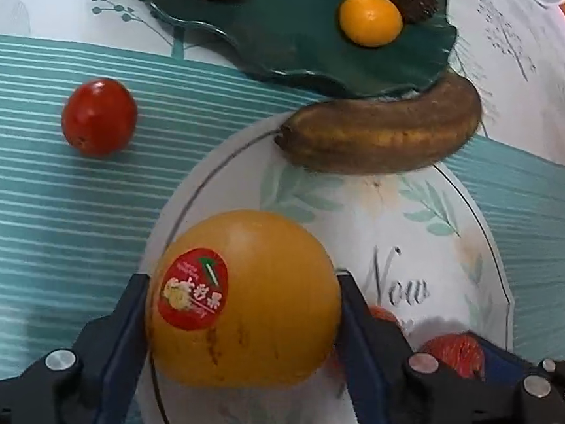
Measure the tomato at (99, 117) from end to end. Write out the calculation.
Physical span ≈ 2.7 cm
Edge pixels: (99, 78), (99, 156)
Apparent span = 156 − 78 = 78 px
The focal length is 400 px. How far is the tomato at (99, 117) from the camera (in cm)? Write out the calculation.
Distance = focal length × physical span / apparent span = 400 × 2.7 / 78 = 13.8 cm
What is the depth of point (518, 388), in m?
0.06
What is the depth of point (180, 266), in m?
0.09
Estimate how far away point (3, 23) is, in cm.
15.0
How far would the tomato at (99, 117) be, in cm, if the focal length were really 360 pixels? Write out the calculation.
Distance = focal length × physical span / apparent span = 360 × 2.7 / 78 = 12.5 cm
